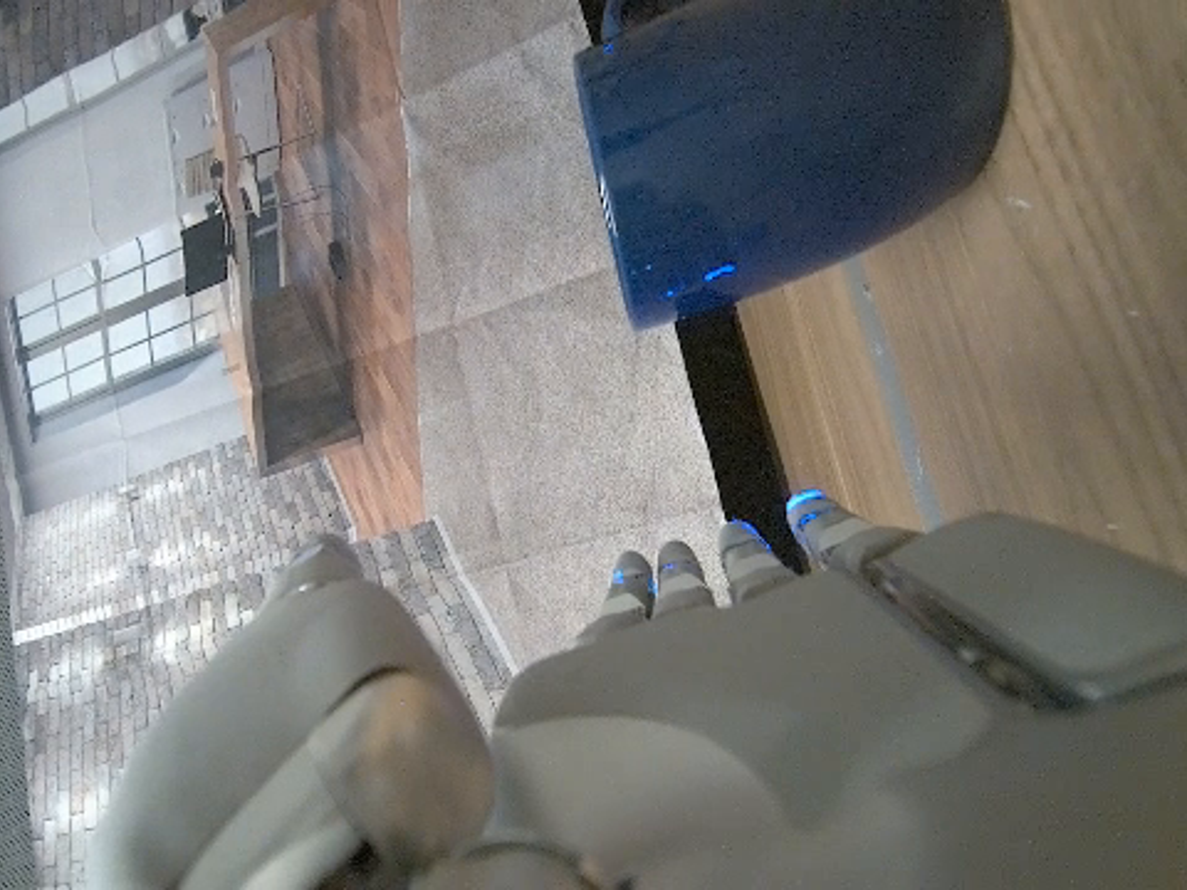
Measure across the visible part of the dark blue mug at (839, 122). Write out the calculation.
Real span ≈ 10.6 cm
Edges: (600, 182), (1010, 80)
Span in pixels = √((1010 − 600)² + (182 − 80)²) = 422 px
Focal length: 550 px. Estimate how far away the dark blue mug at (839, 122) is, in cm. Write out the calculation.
Distance = focal length × real span / span in pixels = 550 × 10.6 / 422 = 13.8 cm
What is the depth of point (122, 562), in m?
0.597
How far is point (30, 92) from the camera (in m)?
0.700
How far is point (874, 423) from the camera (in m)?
0.271
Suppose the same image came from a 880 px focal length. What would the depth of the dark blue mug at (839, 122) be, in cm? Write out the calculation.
Distance = focal length × real span / span in pixels = 880 × 10.6 / 422 = 22.1 cm
